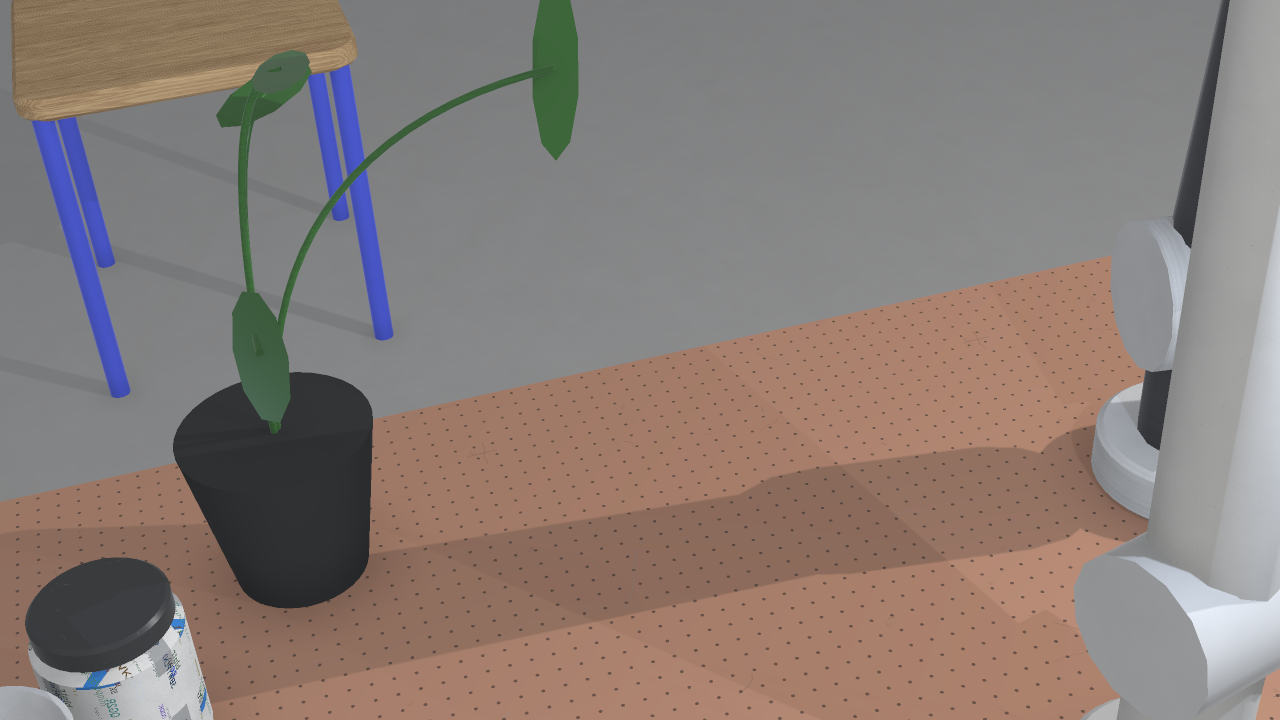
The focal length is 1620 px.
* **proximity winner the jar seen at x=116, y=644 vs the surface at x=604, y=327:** The jar seen at x=116, y=644
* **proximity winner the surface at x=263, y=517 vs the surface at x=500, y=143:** The surface at x=263, y=517
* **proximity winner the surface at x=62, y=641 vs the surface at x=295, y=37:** The surface at x=62, y=641
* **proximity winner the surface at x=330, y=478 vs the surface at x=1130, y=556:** The surface at x=1130, y=556
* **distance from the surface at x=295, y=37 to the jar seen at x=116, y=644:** 150.6 cm
